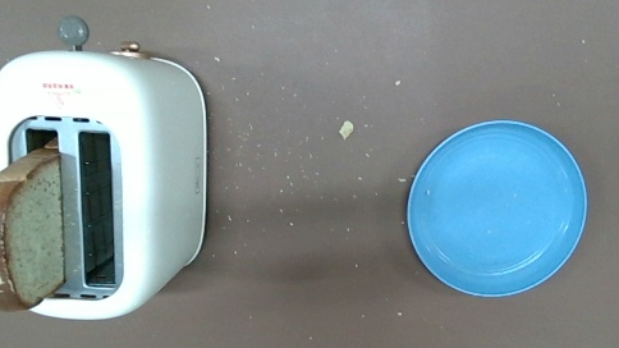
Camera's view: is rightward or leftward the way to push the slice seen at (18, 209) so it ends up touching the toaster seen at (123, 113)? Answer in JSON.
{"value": "rightward"}

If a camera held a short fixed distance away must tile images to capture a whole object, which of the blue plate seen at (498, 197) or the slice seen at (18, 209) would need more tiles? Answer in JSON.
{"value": "the blue plate"}

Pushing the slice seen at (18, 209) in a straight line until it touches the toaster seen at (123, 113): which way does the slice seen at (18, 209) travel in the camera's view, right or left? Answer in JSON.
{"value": "right"}

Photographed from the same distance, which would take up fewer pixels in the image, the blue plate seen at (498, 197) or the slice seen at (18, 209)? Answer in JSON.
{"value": "the slice"}

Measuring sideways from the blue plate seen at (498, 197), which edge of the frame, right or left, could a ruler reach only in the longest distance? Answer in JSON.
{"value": "left"}

